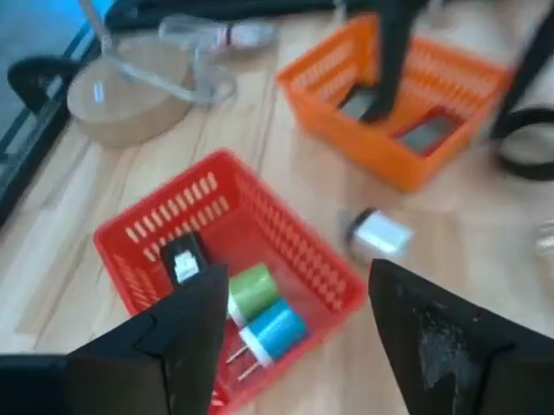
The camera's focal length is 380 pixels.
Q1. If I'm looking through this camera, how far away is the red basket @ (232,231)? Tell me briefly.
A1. Maybe 30cm.

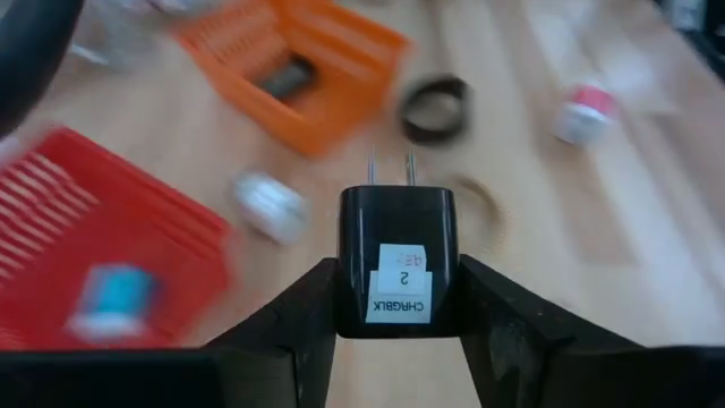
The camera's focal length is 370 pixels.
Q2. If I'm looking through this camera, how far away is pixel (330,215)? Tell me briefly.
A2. Maybe 25cm.

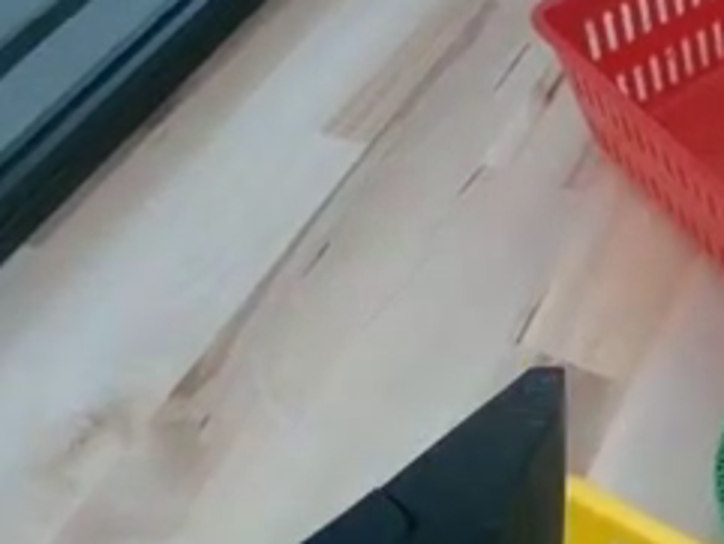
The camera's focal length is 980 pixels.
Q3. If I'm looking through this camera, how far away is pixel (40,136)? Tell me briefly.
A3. Maybe 40cm.

